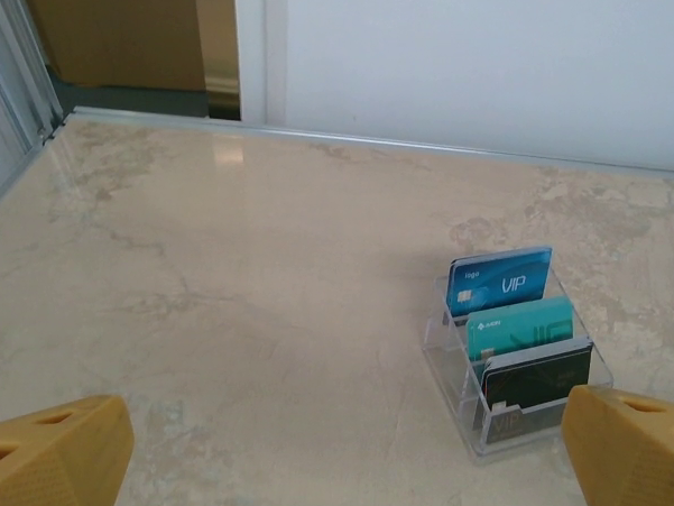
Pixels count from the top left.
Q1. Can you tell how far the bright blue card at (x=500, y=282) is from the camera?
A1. 333 millimeters

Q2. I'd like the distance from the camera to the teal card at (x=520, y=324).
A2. 316 millimeters

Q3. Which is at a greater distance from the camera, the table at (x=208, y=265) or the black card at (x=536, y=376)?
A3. the table

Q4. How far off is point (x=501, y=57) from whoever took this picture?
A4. 562 millimeters

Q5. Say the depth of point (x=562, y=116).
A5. 619 millimeters

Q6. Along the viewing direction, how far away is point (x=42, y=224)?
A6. 409 millimeters

